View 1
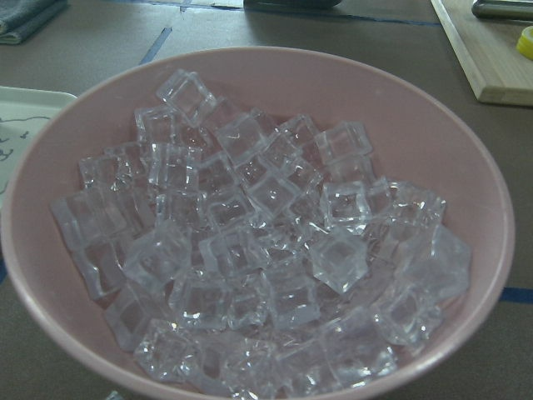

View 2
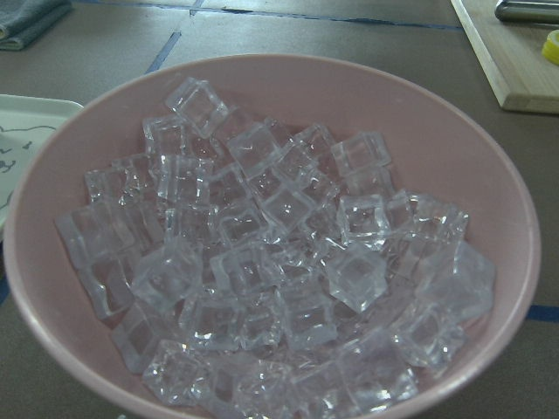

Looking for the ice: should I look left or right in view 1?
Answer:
left
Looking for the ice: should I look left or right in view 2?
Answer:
left
